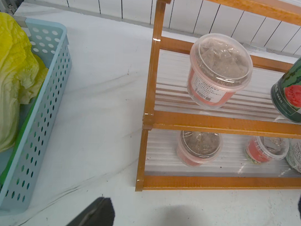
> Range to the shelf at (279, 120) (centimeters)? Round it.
25
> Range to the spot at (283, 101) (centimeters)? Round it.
24
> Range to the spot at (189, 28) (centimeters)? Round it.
53
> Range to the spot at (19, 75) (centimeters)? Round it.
35
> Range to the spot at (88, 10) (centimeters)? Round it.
53
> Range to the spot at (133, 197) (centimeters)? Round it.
33
